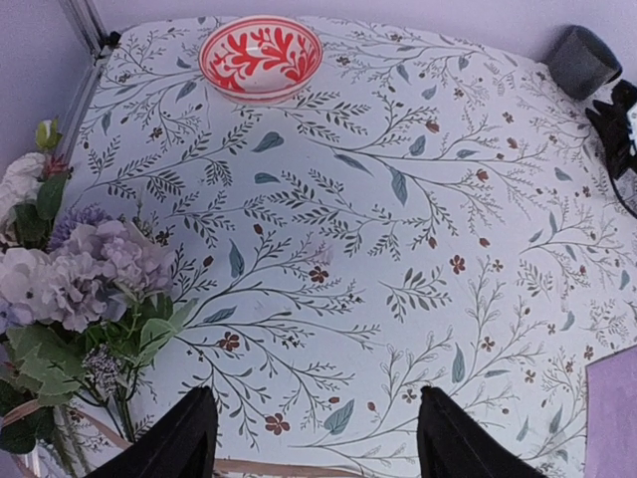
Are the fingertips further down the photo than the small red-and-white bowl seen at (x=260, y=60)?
yes
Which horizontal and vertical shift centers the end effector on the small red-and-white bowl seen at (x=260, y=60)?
6.0 centimeters to the left and 11.4 centimeters up
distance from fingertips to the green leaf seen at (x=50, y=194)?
31.5 centimeters
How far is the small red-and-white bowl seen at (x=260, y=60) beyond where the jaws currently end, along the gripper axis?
30.9 centimeters
